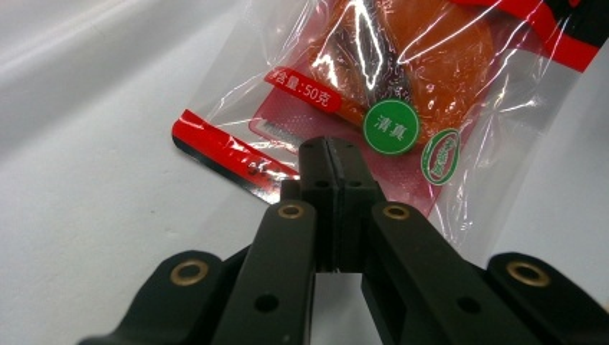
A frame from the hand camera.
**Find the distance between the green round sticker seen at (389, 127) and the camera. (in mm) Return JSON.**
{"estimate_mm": 104}

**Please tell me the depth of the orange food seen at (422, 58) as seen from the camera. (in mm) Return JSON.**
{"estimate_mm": 115}

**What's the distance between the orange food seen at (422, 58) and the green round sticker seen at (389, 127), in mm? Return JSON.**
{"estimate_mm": 33}

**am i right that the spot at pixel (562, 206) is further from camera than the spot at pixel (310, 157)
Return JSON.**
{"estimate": true}

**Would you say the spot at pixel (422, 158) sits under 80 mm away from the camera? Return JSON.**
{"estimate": false}

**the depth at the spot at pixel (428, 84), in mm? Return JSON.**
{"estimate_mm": 112}

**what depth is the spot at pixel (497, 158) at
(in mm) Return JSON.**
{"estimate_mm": 123}

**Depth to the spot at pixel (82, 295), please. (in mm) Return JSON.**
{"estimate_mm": 94}

